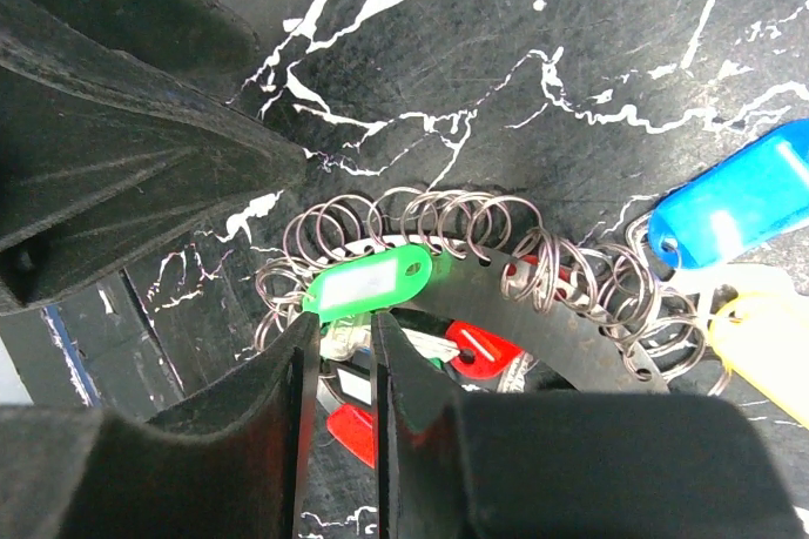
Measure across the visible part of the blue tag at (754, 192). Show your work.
Real size ≈ 2.2 cm
Opposite edges: (734, 155), (778, 234)
Apparent size = √((778 − 734)² + (234 − 155)²) = 90 px
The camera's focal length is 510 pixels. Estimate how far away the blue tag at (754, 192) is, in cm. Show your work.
Depth = focal length × real size ÷ apparent size = 510 × 2.2 ÷ 90 = 12.5 cm
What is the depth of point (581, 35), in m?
0.139
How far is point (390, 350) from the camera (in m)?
0.109
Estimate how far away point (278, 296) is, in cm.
20.5
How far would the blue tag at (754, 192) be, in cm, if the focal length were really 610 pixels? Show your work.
Depth = focal length × real size ÷ apparent size = 610 × 2.2 ÷ 90 = 14.9 cm
